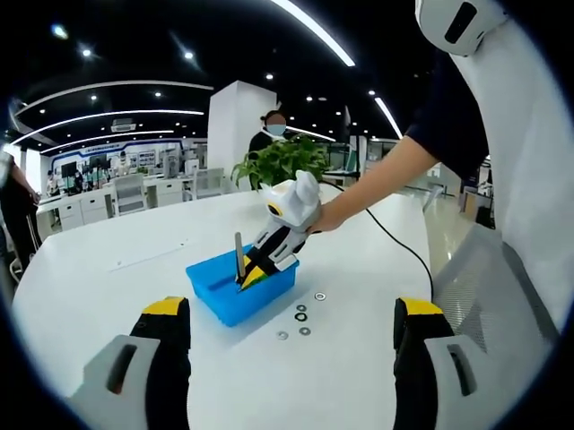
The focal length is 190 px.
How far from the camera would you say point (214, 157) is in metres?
3.50

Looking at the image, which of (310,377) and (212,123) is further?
(212,123)

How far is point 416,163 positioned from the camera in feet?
0.81

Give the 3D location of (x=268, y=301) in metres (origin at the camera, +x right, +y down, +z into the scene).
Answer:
(-0.036, 0.140, 0.285)

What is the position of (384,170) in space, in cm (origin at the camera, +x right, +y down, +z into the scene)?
(15.5, -7.4, 28.0)

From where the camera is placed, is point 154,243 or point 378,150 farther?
point 378,150

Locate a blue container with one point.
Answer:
(231, 285)

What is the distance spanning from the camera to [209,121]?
3.49 meters

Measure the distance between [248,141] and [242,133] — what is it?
0.678ft

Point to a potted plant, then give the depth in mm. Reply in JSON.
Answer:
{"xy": [282, 161], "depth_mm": 683}

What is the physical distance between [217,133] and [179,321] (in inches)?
155.81

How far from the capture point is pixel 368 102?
3838 millimetres

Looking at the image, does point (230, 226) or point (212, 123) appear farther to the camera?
point (212, 123)

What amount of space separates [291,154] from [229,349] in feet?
2.10

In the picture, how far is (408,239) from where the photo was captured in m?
0.54

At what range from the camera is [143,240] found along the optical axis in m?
0.47

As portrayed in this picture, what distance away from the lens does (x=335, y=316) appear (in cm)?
25.7

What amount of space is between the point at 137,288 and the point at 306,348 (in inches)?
12.85

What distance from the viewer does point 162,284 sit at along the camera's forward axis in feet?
0.96
